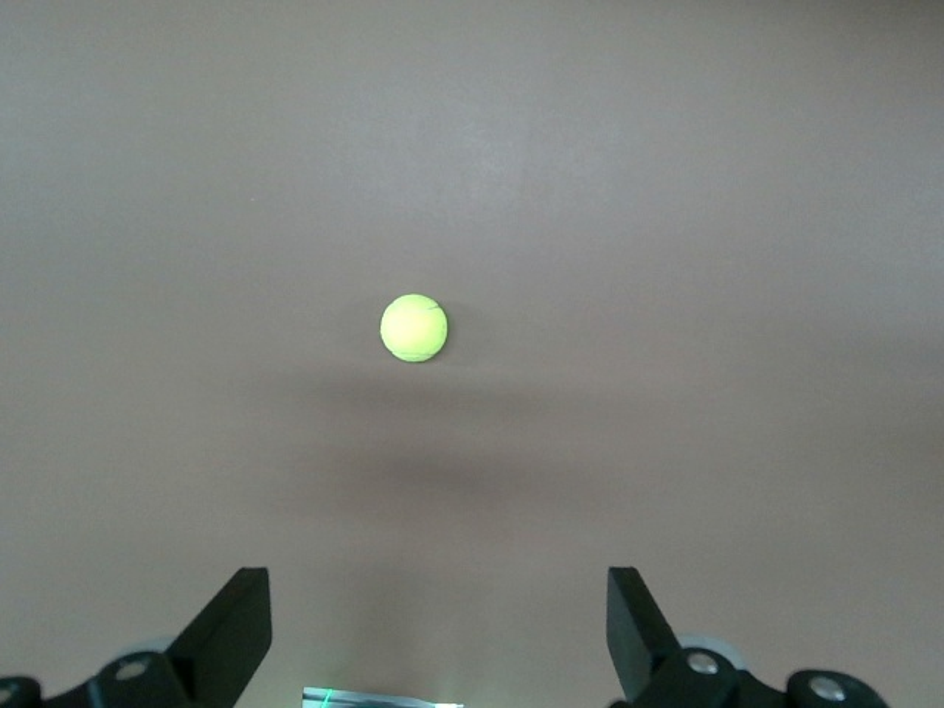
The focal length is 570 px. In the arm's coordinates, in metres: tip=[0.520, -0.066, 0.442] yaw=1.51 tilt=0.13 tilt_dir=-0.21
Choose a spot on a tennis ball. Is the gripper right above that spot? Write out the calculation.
Tennis ball: pixel (415, 317)
Spot straight below the gripper: (474, 328)
Error right in the image ≈ -0.054 m
Error up in the image ≈ 0.019 m
Image right, in the arm's axes = (cos(yaw), sin(yaw)) = (cos(1.51), sin(1.51)) = (0.061, 0.998)
Image up, in the arm's axes = (-sin(yaw), cos(yaw)) = (-0.998, 0.061)
Move = error right × image right + error up × image up = -0.054 × (0.061, 0.998) + 0.019 × (-0.998, 0.061) = (-0.022, -0.053) m
Target = tip + move = (0.520, -0.066) + (-0.022, -0.053) = (0.498, -0.119) m
Distance to move = √((-0.022)² + (-0.053)²) = 0.057 m
Lined up (within 0.02 m)? 0.057 ≥ 0.02, so no
